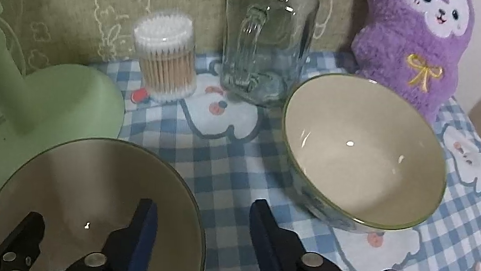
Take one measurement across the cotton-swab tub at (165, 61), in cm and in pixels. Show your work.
Physical size ~ 8.6 cm
Edges: (161, 11), (169, 100)
Apparent size = sqrt((169 - 161)**2 + (100 - 11)**2) = 89 px
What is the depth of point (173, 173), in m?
0.137
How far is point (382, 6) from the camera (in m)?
0.210
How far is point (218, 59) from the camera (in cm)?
30.5
